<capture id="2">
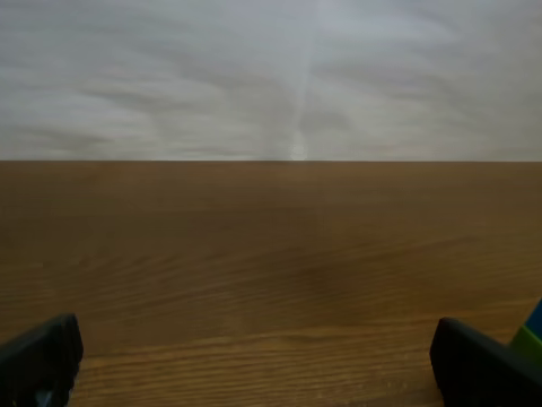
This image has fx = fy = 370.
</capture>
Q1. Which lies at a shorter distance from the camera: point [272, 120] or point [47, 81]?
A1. Going with point [47, 81].

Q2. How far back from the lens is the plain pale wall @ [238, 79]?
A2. I'd say 587 millimeters.

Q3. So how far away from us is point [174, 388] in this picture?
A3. I'd estimate 268 millimeters.

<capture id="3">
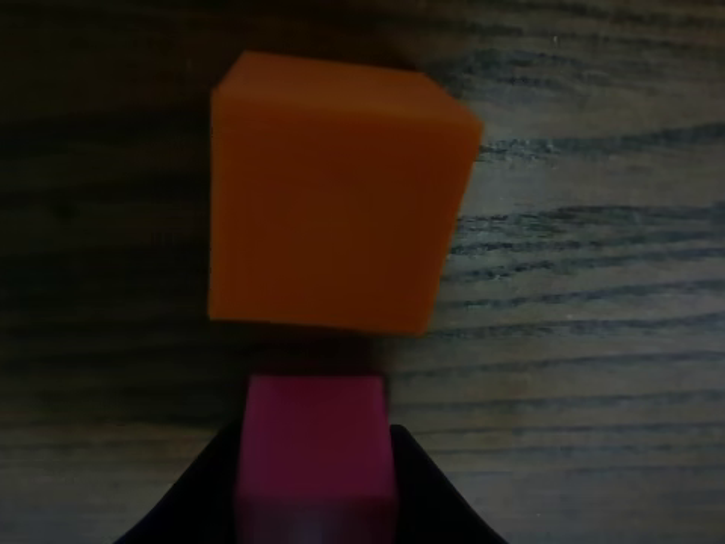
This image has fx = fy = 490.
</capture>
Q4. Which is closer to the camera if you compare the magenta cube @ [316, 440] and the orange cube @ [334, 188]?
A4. I'd say the orange cube.

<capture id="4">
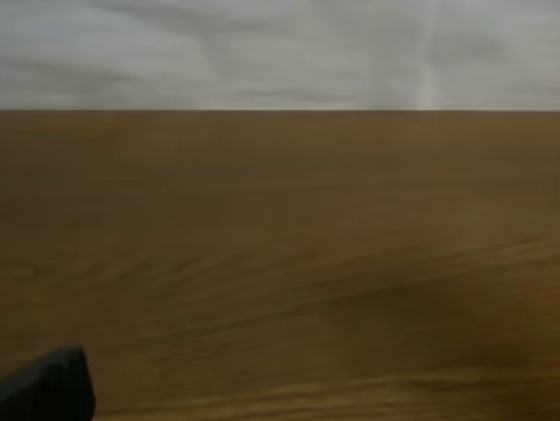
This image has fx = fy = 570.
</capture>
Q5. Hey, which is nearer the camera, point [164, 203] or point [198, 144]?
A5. Point [164, 203] is nearer the lens.

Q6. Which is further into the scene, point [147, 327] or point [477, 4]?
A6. The farther one is point [477, 4].

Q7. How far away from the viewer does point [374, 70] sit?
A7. 628 millimeters from the camera.

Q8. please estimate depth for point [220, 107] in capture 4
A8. Roughly 637 millimeters.

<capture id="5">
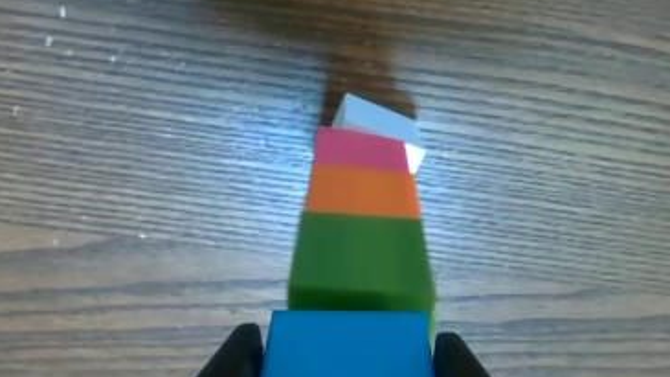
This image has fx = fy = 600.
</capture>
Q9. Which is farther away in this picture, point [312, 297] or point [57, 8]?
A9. Point [57, 8], by depth.

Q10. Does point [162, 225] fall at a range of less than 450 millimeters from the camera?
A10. yes

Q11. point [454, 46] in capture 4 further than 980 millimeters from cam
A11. no

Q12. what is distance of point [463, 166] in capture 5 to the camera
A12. Roughly 206 millimeters.

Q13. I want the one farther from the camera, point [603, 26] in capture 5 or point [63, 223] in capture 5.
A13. point [63, 223] in capture 5

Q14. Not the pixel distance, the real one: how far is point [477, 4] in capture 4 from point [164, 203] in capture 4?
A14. It comes to 401 millimeters.

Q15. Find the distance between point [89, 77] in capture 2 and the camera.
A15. I'd say 523 millimeters.

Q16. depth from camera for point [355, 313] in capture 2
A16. The depth is 363 millimeters.

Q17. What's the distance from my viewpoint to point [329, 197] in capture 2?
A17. Looks like 577 millimeters.

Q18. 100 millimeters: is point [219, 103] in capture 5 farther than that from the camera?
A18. yes

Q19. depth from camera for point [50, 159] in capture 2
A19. I'd say 566 millimeters.

